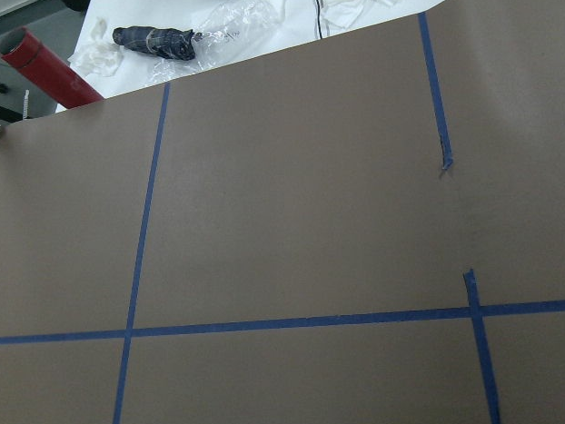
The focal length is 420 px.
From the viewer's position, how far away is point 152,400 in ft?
1.583

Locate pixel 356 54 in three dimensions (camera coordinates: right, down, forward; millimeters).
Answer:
(101, -215, 575)

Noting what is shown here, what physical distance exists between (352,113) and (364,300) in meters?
0.239

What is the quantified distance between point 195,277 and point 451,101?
374 millimetres

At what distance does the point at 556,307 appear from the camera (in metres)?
0.378

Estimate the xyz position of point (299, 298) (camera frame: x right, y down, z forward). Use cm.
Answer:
(1.9, 9.6, 46.8)

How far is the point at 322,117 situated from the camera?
0.553 meters

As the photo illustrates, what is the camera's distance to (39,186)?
27.63 inches

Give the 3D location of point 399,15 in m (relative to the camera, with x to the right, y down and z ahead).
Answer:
(0.197, -0.331, 0.712)

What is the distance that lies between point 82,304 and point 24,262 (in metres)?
0.148

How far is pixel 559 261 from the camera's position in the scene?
391 millimetres

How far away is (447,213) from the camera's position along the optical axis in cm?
44.6

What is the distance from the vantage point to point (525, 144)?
44.5 centimetres

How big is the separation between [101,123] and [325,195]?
43.1 cm

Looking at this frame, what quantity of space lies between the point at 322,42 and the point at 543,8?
276mm

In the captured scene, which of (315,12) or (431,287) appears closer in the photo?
(431,287)

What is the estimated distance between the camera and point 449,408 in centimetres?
37.7

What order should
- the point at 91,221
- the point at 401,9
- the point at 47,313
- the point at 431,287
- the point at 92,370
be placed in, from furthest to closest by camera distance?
1. the point at 401,9
2. the point at 91,221
3. the point at 47,313
4. the point at 92,370
5. the point at 431,287

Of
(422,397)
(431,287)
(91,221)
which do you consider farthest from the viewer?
(91,221)

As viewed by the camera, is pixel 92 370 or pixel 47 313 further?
pixel 47 313

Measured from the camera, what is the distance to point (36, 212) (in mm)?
679

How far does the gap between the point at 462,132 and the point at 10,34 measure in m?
0.729

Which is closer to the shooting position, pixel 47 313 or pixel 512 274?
pixel 512 274
